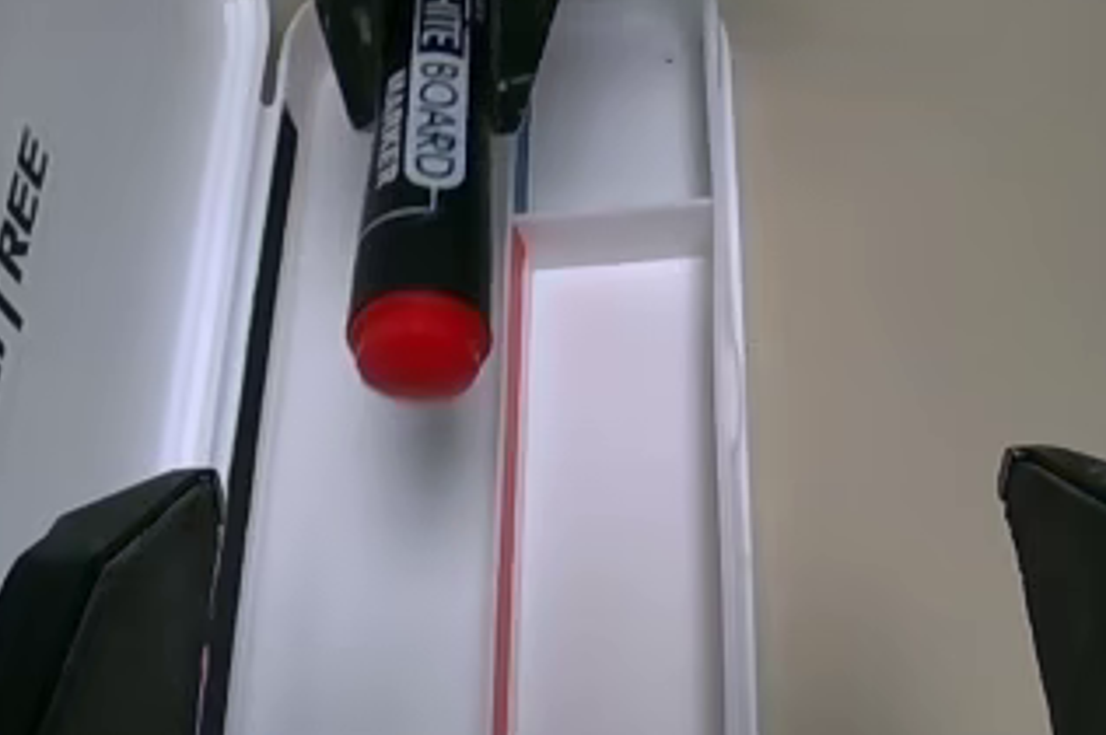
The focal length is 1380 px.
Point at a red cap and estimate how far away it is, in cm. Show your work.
Position in the image: (418, 337)
Endpoints: (351, 346), (488, 346)
Span in the image = 488 - 351 = 137 px
True span ≈ 1.8 cm
Depth = focal length × true span / span in the image = 1380 × 1.8 / 137 = 18.1 cm
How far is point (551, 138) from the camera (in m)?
0.260
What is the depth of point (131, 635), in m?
0.100
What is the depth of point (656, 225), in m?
0.242
